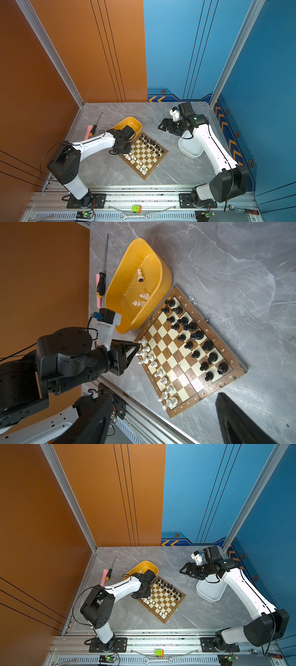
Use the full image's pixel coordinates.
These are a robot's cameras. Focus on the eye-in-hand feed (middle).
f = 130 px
Q1. Operator question: how far should I jog the arm left/right and up/down to center on the yellow tray at <163, 274>? Answer in inches. No need to be exact.
A1. Correction is 0 in to the right and 2 in up.

Q2. Depth reading at the yellow tray at <163, 274>? Answer in inches. No need to be exact.
A2. I'd say 12 in.

